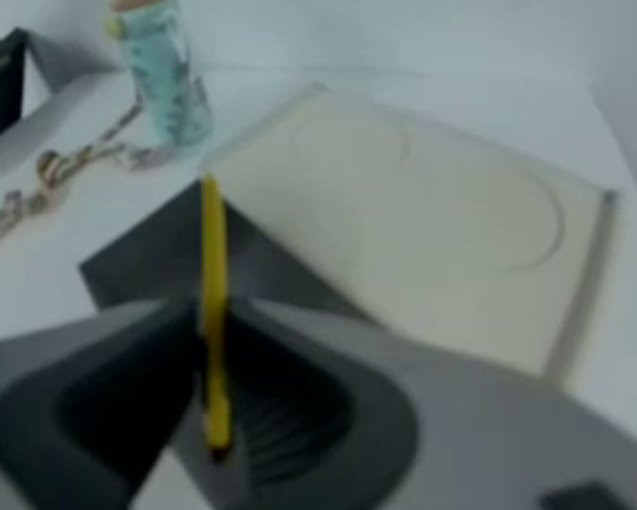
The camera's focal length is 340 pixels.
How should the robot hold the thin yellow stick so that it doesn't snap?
With a gentle, steady grip.
How far is pixel (349, 390) from me, looking through this camera (cm)? Leave out the unit.
8.0
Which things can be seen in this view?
A gripper, a thin yellow stick, a pale board or sheet with curved lines, a dark flat piece, a teal patterned container and a knotted cord are in view.
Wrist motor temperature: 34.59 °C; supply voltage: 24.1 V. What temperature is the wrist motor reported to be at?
The wrist motor is reported to be at 34.59 °C.
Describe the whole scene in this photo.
A gripper with dark fingers holds a thin yellow stick above a white surface. Beyond it lie a pale, flat board or sheet with faint curved lines drawn on it and a dark, flat piece beside it. A light teal patterned container and a knotted, rope-like cord are at the upper left, and the image is rather blurry.
How much distance separates the camera from pixel (215, 242) (cm)? Leave out the unit.
11.8
what is distance of pixel (419, 231) to the camera
[cm] Leave out the unit.
19.7
